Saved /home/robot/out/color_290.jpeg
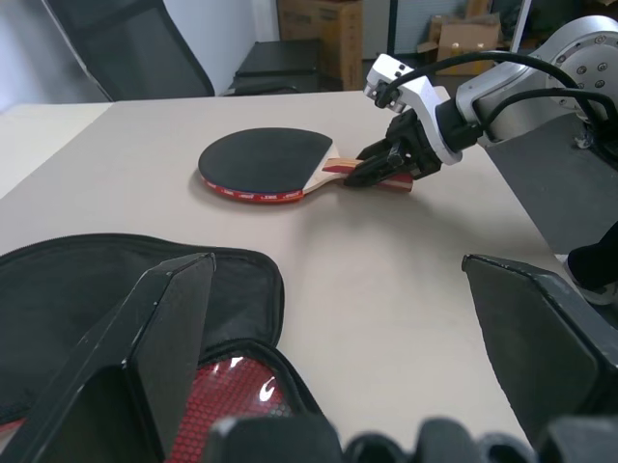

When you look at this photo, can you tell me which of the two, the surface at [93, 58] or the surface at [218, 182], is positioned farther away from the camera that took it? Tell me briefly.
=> That's the surface at [93, 58].
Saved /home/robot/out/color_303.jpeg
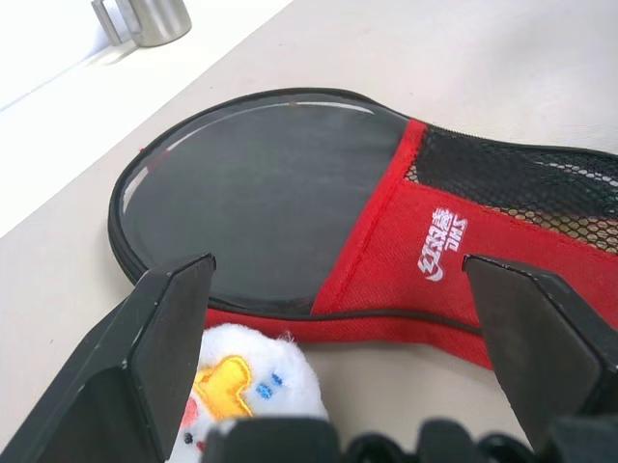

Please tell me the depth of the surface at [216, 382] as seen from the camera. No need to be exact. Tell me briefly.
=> It's about 12 cm away.
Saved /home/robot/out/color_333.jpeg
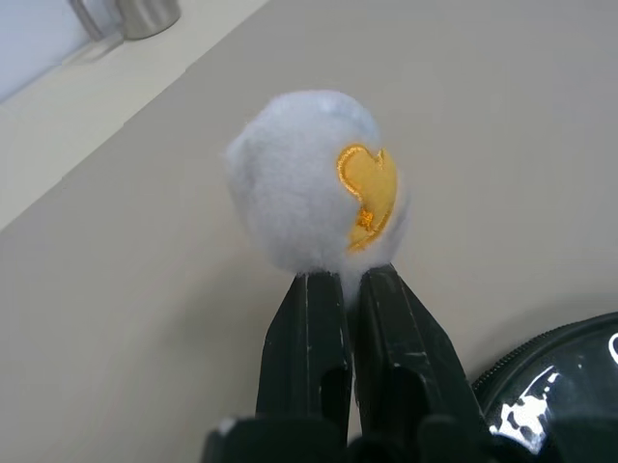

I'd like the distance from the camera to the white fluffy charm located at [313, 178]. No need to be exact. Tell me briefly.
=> Roughly 8 cm.
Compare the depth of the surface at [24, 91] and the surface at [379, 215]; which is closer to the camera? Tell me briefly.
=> It looks like the surface at [379, 215] is nearer.
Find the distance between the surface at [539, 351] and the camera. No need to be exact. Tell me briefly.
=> 13 cm or so.
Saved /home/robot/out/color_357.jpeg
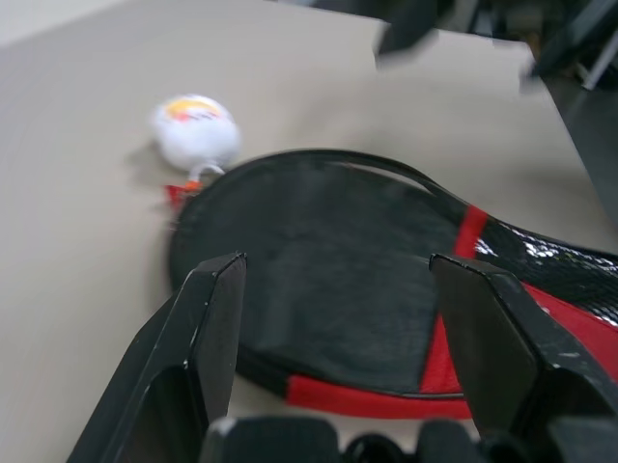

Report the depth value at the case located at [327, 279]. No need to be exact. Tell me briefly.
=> Maybe 21 cm.
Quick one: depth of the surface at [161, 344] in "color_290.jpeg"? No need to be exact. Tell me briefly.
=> Maybe 7 cm.
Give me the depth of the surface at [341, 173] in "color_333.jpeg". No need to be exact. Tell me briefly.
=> 8 cm or so.
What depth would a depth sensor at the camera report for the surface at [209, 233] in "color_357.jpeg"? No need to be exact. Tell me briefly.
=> The surface at [209, 233] in "color_357.jpeg" sits about 22 cm away.
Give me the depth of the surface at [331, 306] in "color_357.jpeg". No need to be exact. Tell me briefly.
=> 19 cm.
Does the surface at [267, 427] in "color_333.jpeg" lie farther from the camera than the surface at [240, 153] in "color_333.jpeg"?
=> No.
